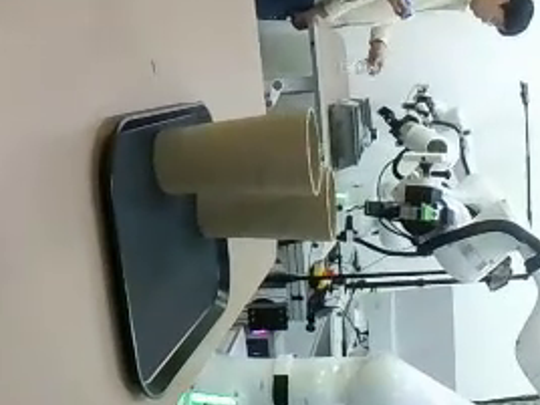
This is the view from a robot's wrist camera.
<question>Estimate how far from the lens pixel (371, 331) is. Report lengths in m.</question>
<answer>2.834</answer>
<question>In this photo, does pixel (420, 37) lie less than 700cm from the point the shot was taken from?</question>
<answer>Yes.</answer>
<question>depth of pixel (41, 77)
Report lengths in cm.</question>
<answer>50.7</answer>
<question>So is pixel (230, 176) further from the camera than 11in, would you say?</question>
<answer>Yes.</answer>
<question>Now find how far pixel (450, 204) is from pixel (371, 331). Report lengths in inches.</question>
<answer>67.3</answer>
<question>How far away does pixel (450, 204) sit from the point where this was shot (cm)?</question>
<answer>120.3</answer>
